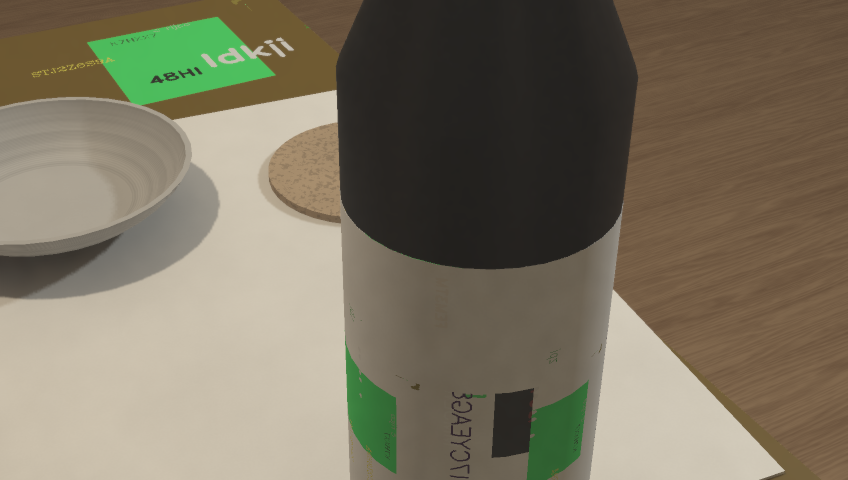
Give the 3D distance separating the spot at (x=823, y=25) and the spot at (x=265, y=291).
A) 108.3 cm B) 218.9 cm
B
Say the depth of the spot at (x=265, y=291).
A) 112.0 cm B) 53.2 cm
B
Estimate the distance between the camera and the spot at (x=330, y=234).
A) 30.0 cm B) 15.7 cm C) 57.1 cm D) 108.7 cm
C
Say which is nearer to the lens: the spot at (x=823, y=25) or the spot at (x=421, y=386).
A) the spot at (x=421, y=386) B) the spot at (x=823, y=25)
A
